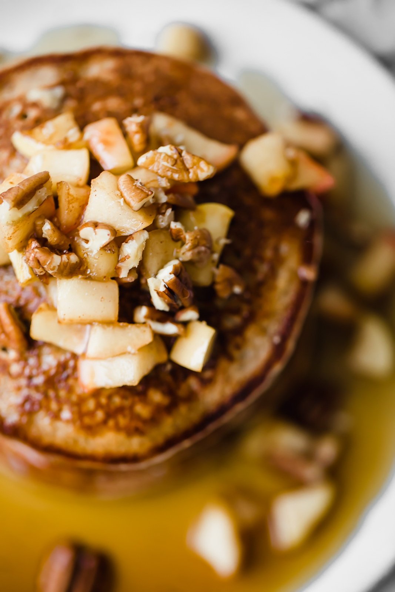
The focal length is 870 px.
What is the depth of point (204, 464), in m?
0.32
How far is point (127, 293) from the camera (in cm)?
24.6
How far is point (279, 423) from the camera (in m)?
0.32
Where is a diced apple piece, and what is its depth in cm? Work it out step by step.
Position in the image: (121, 367)
Edges: (79, 380), (167, 352)
Size in pixels = √((167 - 79)² + (380 - 352)²) = 92 px
True size ≈ 2.5 cm
Distance = focal length × true size / size in pixels = 870 × 2.5 / 92 = 23.6 cm
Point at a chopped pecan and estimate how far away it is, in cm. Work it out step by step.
Position in the image: (176, 164)
Edges: (140, 157), (214, 172)
Size in pixels = √((214 - 140)² + (172 - 157)²) = 76 px
True size ≈ 2.1 cm
Distance = focal length × true size / size in pixels = 870 × 2.1 / 76 = 24.0 cm
